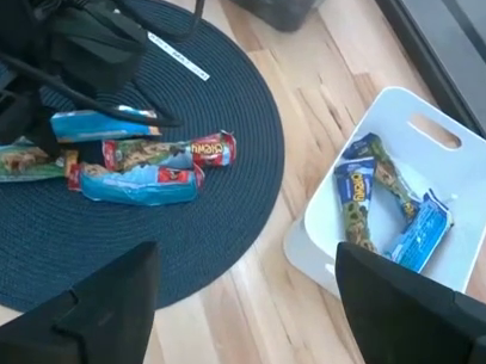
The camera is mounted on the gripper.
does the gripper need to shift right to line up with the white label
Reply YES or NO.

NO

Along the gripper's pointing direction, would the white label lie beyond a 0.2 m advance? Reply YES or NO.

YES

